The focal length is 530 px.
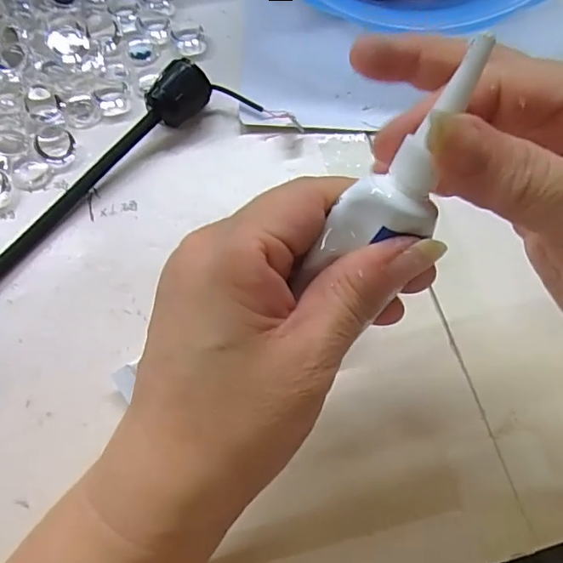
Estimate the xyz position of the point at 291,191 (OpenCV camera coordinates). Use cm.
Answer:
(0.3, -2.7, 15.7)

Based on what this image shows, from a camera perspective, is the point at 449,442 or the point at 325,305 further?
the point at 449,442

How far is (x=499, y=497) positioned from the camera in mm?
231

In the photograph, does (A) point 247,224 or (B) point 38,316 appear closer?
(A) point 247,224

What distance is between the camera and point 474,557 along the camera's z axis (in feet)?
0.725

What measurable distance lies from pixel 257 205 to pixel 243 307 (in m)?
0.031

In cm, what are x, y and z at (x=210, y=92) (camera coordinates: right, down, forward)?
(-4.1, -10.9, 30.3)

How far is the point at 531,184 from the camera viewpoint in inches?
5.55

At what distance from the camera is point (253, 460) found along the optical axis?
143 mm

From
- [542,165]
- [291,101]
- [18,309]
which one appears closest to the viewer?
[542,165]

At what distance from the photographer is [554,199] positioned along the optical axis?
5.53 inches

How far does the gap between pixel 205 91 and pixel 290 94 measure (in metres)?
0.048

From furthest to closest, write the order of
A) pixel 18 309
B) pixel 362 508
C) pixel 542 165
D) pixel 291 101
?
pixel 291 101, pixel 18 309, pixel 362 508, pixel 542 165

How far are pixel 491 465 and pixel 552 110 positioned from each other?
0.517 ft

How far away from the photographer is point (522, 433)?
24.2 centimetres

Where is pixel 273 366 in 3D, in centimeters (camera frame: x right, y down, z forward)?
(-0.2, 2.3, 14.0)

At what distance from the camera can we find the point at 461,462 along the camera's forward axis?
23.7cm

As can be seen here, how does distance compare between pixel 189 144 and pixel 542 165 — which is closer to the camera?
pixel 542 165

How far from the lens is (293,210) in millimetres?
152

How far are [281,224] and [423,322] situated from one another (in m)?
0.137

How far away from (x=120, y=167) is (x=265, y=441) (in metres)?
0.199

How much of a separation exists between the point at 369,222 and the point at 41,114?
0.227 meters

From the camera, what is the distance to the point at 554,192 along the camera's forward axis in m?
0.140
